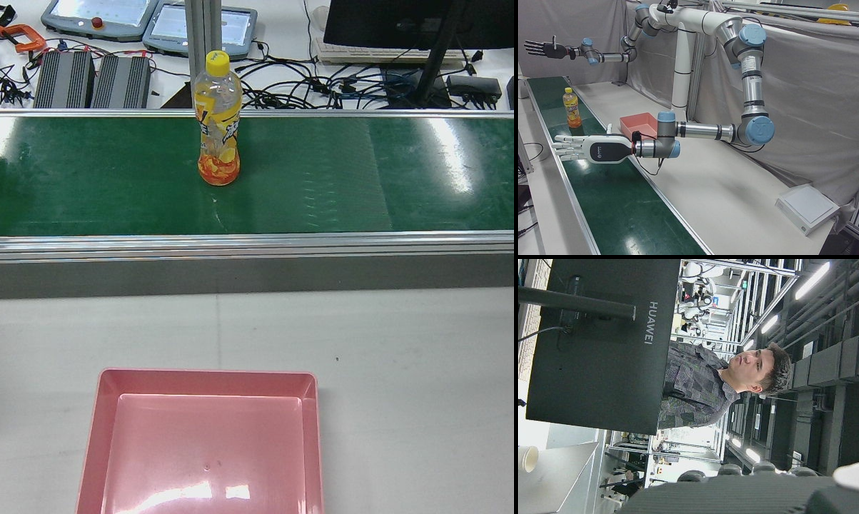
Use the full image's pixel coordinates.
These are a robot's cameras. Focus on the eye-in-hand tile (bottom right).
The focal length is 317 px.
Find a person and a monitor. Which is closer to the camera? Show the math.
Person: at (714, 382), depth ≈ 129.4 cm
Monitor: at (598, 328), depth ≈ 77.9 cm
Comparison: 77.9 < 129.4
Answer: monitor
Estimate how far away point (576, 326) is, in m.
0.777
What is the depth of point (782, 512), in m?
0.092
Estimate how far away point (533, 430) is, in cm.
93.5
